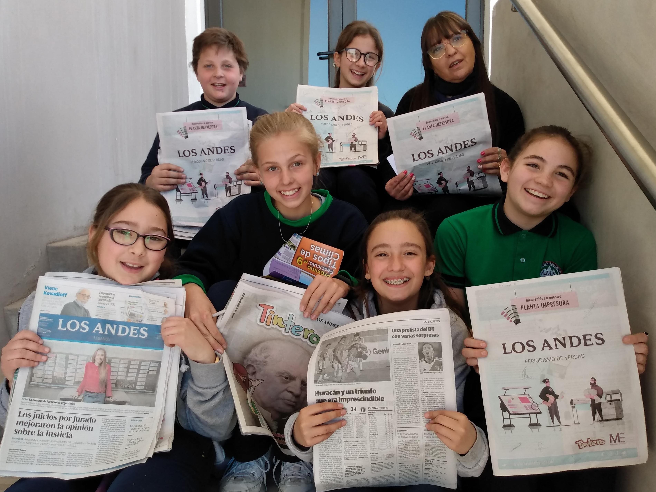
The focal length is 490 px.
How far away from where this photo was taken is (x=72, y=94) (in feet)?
7.48

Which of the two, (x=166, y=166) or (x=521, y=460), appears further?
(x=166, y=166)

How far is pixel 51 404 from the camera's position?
1.06 meters

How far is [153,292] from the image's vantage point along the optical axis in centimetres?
118

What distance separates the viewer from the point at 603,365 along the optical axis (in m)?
1.02

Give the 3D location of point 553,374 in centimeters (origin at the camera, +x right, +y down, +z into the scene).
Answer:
(47, 27, 103)

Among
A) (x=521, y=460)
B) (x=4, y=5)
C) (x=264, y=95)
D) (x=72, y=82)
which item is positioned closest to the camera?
(x=521, y=460)

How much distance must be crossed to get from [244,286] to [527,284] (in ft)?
2.18

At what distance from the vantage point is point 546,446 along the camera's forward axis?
1005mm

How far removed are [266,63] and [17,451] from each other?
365cm

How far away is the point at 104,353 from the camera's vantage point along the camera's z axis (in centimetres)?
111

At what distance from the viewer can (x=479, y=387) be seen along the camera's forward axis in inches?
46.9

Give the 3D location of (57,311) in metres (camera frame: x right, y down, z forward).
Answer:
(-0.60, 0.15, 1.09)

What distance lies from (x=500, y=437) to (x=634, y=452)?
0.27m

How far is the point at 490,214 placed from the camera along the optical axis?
4.86ft

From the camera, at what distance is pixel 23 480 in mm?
1081

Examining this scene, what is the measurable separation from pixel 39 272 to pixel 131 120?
46.0 inches

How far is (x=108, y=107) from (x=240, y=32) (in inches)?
72.5

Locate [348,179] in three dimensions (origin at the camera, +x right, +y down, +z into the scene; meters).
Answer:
(0.08, -0.27, 1.99)

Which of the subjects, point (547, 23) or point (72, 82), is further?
point (72, 82)

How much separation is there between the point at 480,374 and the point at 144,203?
94 cm

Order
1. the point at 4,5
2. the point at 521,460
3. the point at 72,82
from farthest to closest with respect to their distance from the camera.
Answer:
the point at 72,82, the point at 4,5, the point at 521,460

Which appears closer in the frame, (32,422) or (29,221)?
(32,422)
